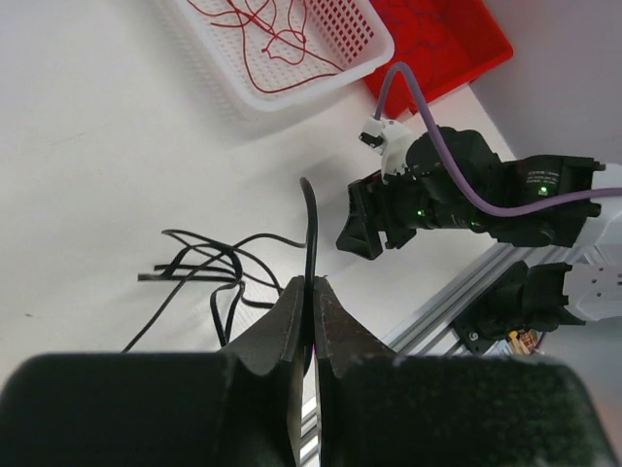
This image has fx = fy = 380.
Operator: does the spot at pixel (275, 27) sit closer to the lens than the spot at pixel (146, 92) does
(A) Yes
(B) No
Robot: (B) No
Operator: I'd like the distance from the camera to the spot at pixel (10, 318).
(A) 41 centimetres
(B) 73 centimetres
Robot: (A) 41 centimetres
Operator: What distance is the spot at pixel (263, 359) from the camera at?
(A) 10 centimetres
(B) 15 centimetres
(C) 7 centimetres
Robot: (C) 7 centimetres
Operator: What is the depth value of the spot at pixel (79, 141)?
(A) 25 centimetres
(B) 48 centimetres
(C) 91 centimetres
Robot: (B) 48 centimetres
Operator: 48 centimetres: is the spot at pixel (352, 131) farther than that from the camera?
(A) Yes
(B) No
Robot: (A) Yes
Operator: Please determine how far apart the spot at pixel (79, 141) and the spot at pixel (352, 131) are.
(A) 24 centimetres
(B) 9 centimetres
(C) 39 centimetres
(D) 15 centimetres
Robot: (C) 39 centimetres
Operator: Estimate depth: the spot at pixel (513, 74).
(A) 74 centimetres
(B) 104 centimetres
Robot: (A) 74 centimetres
